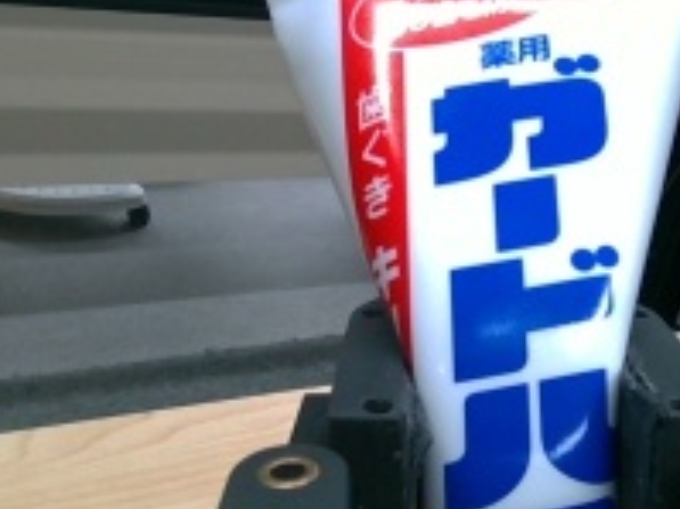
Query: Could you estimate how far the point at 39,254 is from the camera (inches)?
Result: 64.9 in
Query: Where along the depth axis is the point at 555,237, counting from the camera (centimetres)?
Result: 7.9 cm
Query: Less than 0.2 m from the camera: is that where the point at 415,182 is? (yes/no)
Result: Yes
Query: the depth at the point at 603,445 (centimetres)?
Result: 8.0 cm
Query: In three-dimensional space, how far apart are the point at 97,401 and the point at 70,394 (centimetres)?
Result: 4.9 cm
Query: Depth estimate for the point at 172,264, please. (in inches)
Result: 65.4 in
